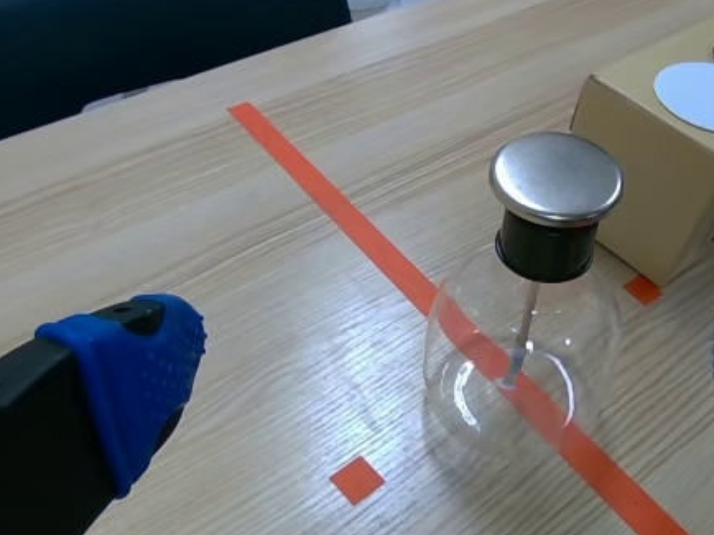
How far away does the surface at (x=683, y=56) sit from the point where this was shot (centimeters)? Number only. 37
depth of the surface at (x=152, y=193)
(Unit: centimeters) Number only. 46
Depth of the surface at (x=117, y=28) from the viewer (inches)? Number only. 23
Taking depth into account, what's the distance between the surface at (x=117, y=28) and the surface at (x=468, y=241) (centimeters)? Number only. 36
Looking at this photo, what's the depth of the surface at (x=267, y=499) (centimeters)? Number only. 31
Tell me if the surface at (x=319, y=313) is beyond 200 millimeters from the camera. Yep.
